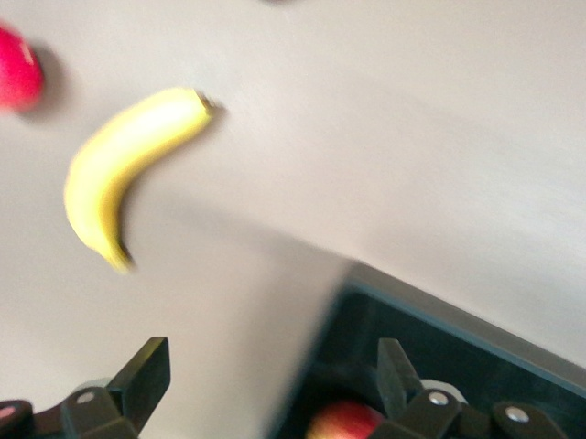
[request] If you're looking at the banana in the image and want to look at the apple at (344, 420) next, which way do you shift your gaze, right or left?
[reply] right
[request] Once the picture is rotated 180 degrees, which would have the smaller top-origin y pixel value, the apple or the banana?
[reply] the apple
[request] Would it be false to say the banana is to the right of the apple from the camera's view?
[reply] yes
